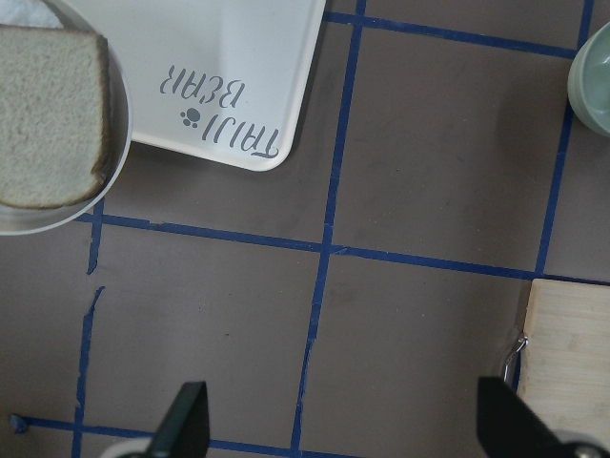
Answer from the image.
the surface at (119, 240) distance to camera = 0.471 metres
depth reading for the surface at (392, 80) = 0.461 metres
the surface at (119, 240) distance from the surface at (89, 329) = 0.104 metres
the surface at (392, 80) → the surface at (36, 380) length = 0.503 metres
camera-to-surface at (135, 372) distance = 0.488 metres
